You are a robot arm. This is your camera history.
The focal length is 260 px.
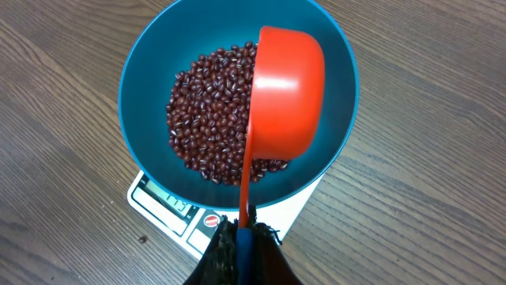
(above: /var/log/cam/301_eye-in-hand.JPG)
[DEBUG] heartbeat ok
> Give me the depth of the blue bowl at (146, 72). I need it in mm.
203 mm
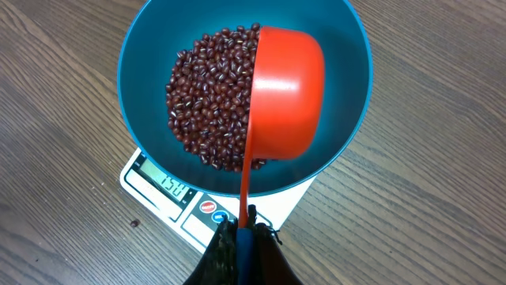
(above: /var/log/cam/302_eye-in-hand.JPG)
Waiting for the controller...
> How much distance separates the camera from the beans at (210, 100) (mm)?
208 mm
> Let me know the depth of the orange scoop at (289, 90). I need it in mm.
96 mm
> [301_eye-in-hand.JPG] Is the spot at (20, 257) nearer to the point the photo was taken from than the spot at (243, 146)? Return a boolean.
false
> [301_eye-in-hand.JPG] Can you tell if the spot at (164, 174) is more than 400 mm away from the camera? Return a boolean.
false
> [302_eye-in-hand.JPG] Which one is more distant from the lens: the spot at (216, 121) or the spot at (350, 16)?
the spot at (216, 121)
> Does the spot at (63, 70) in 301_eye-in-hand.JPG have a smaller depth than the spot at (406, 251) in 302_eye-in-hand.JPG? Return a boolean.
false
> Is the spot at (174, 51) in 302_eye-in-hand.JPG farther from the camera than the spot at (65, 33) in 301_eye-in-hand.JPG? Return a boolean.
false
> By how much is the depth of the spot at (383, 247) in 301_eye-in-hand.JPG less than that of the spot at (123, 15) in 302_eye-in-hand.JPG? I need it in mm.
55 mm
